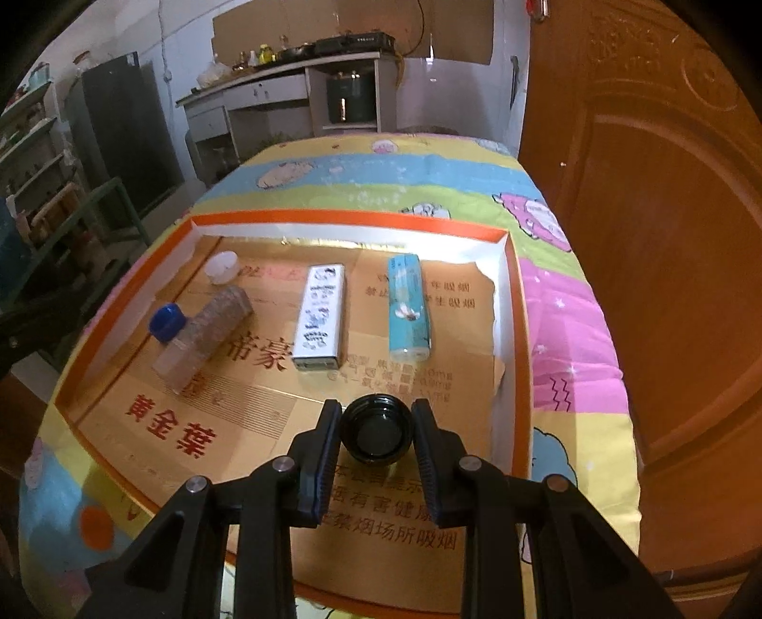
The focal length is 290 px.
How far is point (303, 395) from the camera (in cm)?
15.0
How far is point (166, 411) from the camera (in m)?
0.139
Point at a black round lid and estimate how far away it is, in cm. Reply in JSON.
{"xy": [376, 436], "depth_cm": 11.3}
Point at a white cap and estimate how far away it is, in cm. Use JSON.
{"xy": [223, 267], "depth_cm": 21.1}
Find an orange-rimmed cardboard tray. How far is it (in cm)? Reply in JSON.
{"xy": [517, 334], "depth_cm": 14.4}
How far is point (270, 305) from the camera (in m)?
0.193
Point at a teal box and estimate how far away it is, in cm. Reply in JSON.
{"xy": [407, 307], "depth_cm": 17.0}
